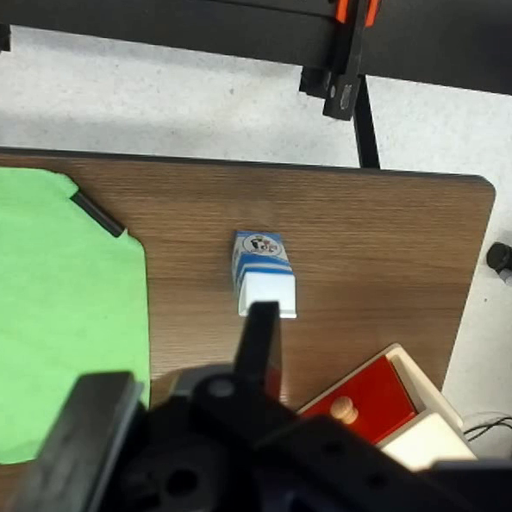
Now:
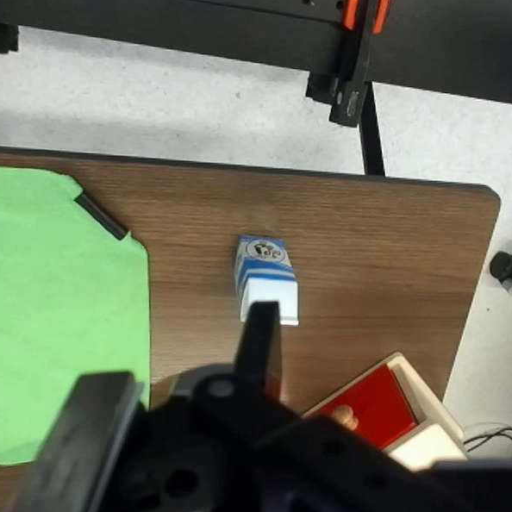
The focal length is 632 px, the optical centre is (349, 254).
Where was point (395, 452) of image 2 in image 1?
[394, 442]
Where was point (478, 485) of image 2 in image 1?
on the gripper
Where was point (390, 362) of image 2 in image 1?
[388, 353]
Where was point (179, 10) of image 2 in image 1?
[171, 7]
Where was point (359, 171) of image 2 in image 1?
[354, 164]
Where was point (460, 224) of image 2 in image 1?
[456, 215]
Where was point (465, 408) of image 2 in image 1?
[464, 398]
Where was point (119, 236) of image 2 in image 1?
[115, 234]
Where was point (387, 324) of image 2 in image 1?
[385, 316]
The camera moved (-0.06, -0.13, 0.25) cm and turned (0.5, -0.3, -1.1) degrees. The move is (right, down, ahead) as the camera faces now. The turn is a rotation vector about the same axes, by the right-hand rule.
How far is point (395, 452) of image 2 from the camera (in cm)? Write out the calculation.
Match in image 1: (394, 442)
Lens distortion: small
With the camera's turn undone = (394, 442) rotated by (-0.5, 0.3, 1.1) degrees = (394, 449)
Parallax in y = 449 - 452 = -3 px, too small to triangulate
Estimated depth ≈ 55.0 cm
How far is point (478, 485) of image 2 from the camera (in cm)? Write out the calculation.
Match in image 1: it moves with the camera, so can't triangulate
Estimated depth ≈ 9.1 cm
